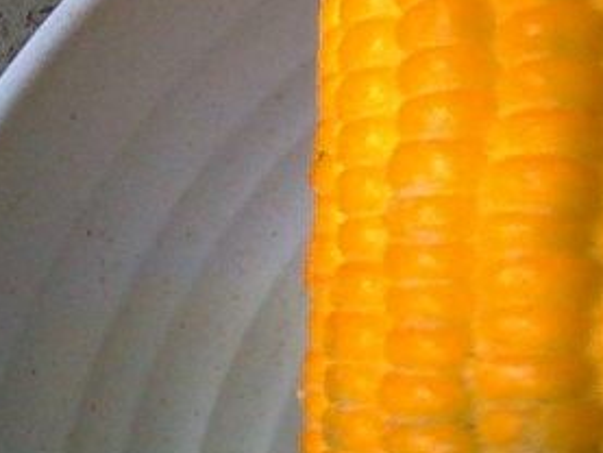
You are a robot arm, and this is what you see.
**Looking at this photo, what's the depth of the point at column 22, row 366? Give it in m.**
0.102

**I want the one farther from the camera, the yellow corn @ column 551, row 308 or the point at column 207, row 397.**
point at column 207, row 397

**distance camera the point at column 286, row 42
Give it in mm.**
108

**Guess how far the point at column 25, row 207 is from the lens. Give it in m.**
0.101

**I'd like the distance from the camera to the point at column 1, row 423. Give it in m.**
0.101

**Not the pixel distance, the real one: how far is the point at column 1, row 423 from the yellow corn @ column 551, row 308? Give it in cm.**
6.4

